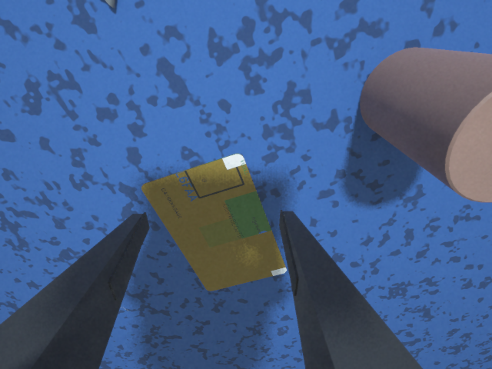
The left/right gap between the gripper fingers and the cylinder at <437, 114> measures 6.1 cm right.
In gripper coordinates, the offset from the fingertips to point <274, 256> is 2.9 cm right, 5.7 cm down and 3.6 cm forward.
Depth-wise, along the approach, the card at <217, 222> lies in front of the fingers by 3.6 cm.
